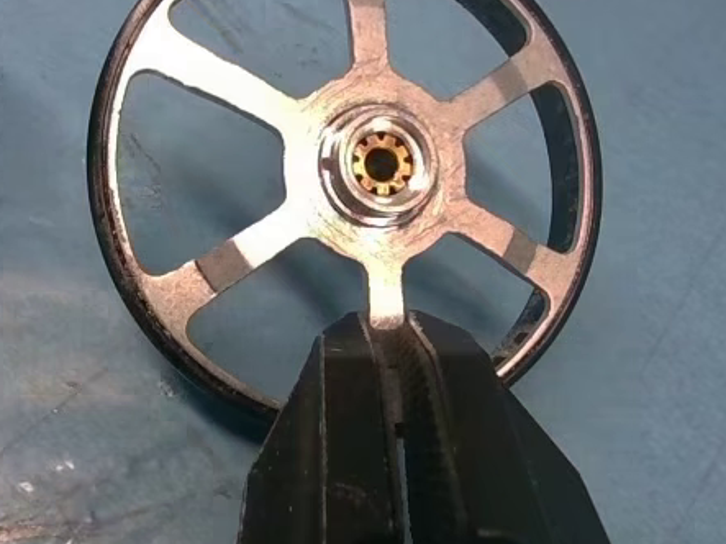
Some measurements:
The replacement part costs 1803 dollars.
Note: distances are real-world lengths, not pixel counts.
### Now find how far the point at (x=666, y=277) is from the point at (x=205, y=358).
Approx. 10.9 cm

### Find the distance between the point at (x=715, y=195) and the camera.
Approx. 17.4 cm

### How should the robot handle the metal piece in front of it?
Grip it firmly by a spoke and avoid scraping the splined hole in its centre.

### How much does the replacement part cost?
It costs 1803 dollars.

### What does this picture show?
A dark gripper is at one spoke of a silver metal wheel with a dark rim and a gold-coloured toothed centre, above a worn blue surface.

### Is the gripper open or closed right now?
Closed, or nearly so.

### what depth is the point at (x=313, y=413) at
Approx. 7.3 cm

### How far would I have to move to get from the point at (x=335, y=181) to the spoked rotor located at (x=346, y=154) in a straight line?
Approx. 0.4 cm

